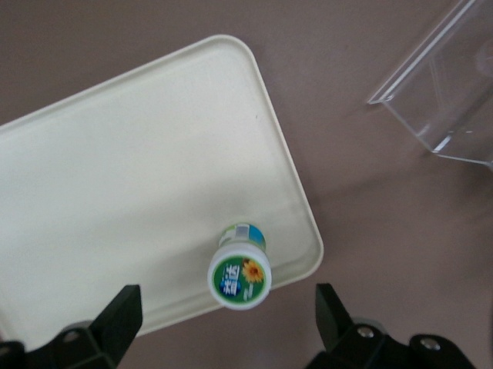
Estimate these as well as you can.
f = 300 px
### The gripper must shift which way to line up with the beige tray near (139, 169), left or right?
left

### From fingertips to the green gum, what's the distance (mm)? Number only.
104

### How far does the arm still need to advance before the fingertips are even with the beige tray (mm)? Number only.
172

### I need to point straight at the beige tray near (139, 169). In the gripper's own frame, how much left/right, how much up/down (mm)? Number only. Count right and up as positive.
[-111, 48]

